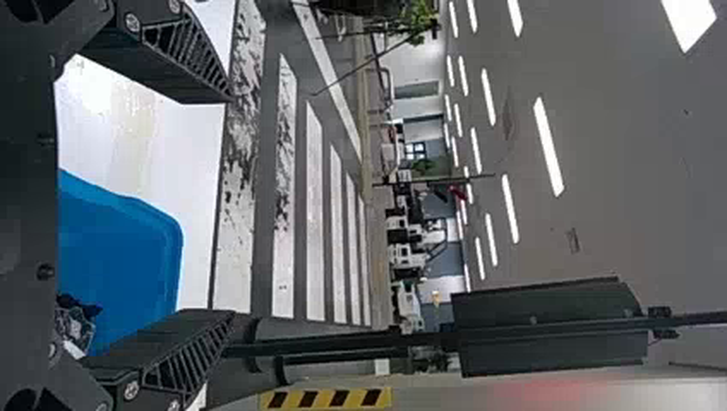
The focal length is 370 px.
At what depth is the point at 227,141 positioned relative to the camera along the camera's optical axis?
2.189m

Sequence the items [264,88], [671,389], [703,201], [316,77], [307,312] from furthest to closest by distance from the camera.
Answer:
[316,77] → [307,312] → [264,88] → [703,201] → [671,389]

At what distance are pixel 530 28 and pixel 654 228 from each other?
3358mm

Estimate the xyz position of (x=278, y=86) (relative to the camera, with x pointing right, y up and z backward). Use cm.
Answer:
(-76.6, 99.4, -314.0)

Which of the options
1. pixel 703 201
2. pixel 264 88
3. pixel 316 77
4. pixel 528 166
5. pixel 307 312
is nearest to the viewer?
pixel 703 201

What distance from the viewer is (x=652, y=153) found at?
2.615 metres

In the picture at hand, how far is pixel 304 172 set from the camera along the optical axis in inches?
141.00

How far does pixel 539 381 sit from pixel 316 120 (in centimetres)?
327.0

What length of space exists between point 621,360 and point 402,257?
7.942m

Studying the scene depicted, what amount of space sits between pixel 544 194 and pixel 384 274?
3.656m

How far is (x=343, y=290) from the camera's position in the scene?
4.725 m

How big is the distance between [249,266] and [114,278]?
6.652 ft

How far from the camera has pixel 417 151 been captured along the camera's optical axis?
9282 mm

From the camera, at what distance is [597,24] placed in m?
3.173

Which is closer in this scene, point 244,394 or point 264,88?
point 244,394

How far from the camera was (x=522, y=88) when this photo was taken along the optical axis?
551.5 centimetres

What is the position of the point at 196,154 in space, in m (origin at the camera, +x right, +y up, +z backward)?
(-0.263, 0.074, -0.564)

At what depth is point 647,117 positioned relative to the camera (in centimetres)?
261.4

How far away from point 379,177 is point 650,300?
18.226 ft

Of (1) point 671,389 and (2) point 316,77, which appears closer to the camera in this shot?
(1) point 671,389

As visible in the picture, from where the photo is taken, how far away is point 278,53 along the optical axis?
321.9 cm

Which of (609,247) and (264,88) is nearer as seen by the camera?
(264,88)

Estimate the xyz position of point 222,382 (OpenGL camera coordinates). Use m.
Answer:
(-0.747, -0.910, -1.876)
